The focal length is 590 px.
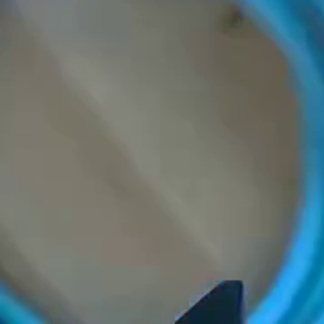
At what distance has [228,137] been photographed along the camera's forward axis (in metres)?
0.136

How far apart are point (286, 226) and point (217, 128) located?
0.028 meters

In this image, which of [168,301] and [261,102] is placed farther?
[168,301]

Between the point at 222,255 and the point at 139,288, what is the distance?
2.5cm

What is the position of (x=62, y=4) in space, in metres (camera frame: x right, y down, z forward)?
(-0.021, -0.035, 0.142)

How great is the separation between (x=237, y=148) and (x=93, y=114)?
0.116ft

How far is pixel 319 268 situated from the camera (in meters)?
0.122

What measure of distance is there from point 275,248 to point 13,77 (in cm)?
7.4

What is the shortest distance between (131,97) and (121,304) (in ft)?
0.181

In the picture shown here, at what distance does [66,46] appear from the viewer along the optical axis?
5.68 inches

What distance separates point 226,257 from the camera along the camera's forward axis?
144mm

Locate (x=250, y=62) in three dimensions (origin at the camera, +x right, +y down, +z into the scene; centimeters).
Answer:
(2.0, -2.2, 13.0)

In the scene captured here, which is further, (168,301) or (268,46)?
(168,301)

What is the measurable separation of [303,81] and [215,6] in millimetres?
29

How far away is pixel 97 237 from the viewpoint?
15.5cm

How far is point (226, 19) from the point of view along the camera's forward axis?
129mm

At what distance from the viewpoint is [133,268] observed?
0.154 metres

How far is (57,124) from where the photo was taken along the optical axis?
0.493 feet

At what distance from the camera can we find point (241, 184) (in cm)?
13.8

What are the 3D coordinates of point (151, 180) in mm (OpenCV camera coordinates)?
(-2, 5, 145)
